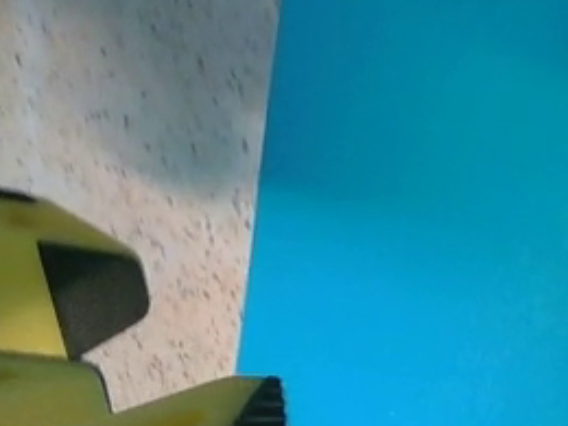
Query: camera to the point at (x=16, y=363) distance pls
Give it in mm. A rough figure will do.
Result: 150 millimeters
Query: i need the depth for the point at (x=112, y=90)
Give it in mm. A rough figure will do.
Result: 270 millimeters
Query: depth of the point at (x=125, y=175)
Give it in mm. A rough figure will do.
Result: 277 millimeters
